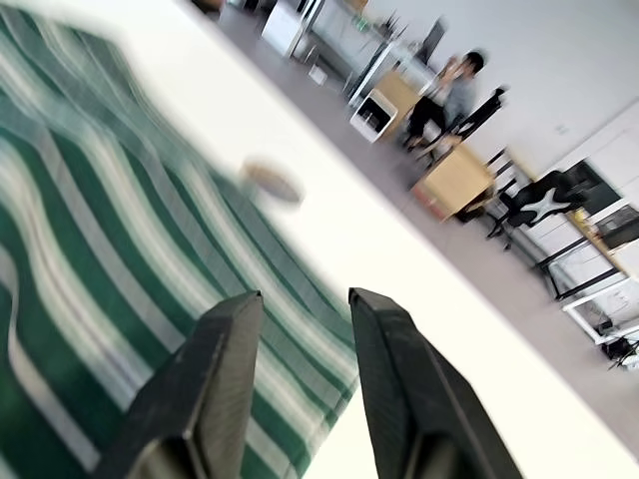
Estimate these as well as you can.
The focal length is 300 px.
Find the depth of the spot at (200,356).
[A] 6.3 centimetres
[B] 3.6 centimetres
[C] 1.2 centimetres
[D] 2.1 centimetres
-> [A] 6.3 centimetres
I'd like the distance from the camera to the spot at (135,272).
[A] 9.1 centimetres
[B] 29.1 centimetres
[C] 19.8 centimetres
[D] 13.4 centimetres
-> [D] 13.4 centimetres
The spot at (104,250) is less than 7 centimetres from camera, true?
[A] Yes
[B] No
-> [B] No
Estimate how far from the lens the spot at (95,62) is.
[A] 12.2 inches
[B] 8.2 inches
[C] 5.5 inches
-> [B] 8.2 inches
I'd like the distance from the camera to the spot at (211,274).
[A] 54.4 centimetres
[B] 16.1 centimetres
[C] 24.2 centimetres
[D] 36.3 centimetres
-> [B] 16.1 centimetres
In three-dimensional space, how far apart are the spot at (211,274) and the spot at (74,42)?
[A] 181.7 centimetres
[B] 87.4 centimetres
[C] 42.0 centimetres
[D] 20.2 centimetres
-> [D] 20.2 centimetres
